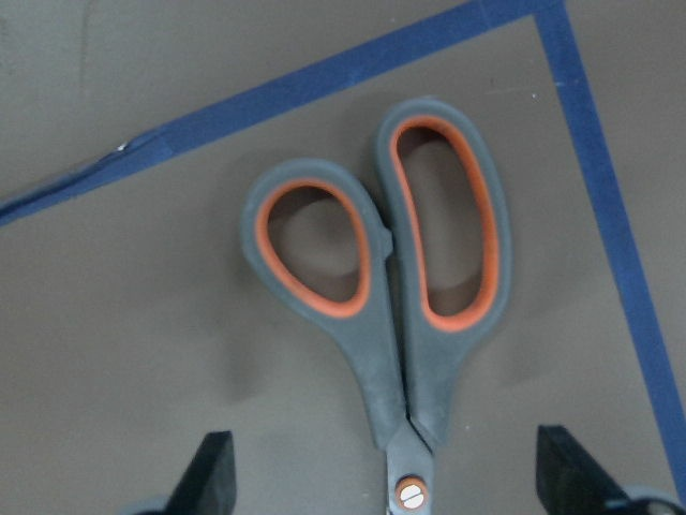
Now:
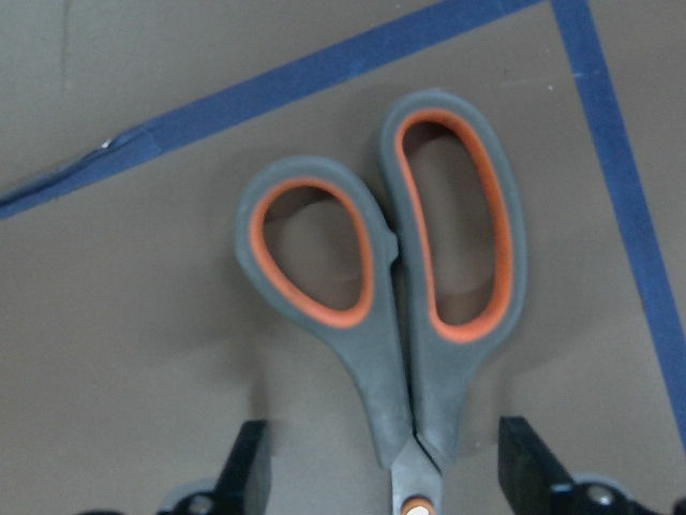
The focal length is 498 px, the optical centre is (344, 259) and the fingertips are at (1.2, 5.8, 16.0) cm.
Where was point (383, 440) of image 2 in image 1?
[379, 423]
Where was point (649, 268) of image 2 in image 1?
[625, 263]
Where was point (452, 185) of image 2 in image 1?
[443, 185]
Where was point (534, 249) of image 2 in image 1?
[518, 245]
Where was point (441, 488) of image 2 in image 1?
[432, 468]
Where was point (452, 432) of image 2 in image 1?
[443, 415]
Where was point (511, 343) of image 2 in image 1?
[498, 332]
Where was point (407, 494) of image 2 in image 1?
[401, 473]
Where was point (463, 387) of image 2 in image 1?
[453, 373]
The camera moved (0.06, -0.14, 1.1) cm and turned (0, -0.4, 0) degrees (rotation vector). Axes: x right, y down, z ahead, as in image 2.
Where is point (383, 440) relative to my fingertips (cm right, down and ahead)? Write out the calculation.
Same point in image 1: (379, 423)
Lens distortion: small
Corrected for the turn = (379, 423) rotated by (0, 0.4, 0) degrees = (382, 423)
Disparity in y = 423 − 440 = -17 px
Pixels from centre = 423 − 259 = 164 px
Depth = (focal length × move down − pixels from centre × move ahead) ÷ disparity = (498 × (-0.14) − 164 × 1.1) ÷ (-17) = (-69.72 − 180.4) ÷ (-17) = -250.12 ÷ (-17) = 14.7 cm
Right of the camera = (x − centre x) × depth ÷ focal length = (383 − 344) × 14.7 ÷ 498 = 1.2 cm
Down from the camera = (y − centre y) × depth ÷ focal length = (440 − 259) × 14.7 ÷ 498 = 5.3 cm
Offset = (right, down, depth) − fingertips = (1.2, 5.3, 14.7) − (1.2, 5.8, 16.0) = (0.0, -0.5, -1.3) cm
Would closing now pinch that exact spot? yes
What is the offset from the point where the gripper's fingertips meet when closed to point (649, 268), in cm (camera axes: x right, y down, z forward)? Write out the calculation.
Same point in image 1: (625, 263)
Lens distortion: small
Corrected for the turn = (625, 263) rotated by (0, 0.4, 0) degrees = (630, 263)
Disparity in x = 630 − 649 = -19 px
Pixels from centre = 630 − 344 = 286 px
Depth = (focal length × move right − pixels from centre × move ahead) ÷ disparity = (498 × 0.06 − 286 × 1.1) ÷ (-19) = (29.88 − 314.6) ÷ (-19) = -284.72 ÷ (-19) = 15.0 cm
Right of the camera = (x − centre x) × depth ÷ focal length = (649 − 344) × 15.0 ÷ 498 = 9.2 cm
Down from the camera = (y − centre y) × depth ÷ focal length = (268 − 259) × 15.0 ÷ 498 = 0.3 cm
Offset = (right, down, depth) − fingertips = (9.2, 0.3, 15.0) − (1.2, 5.8, 16.0) = (8.0, -5.5, -1.0) cm
Would closing now pinch that exact spot? no
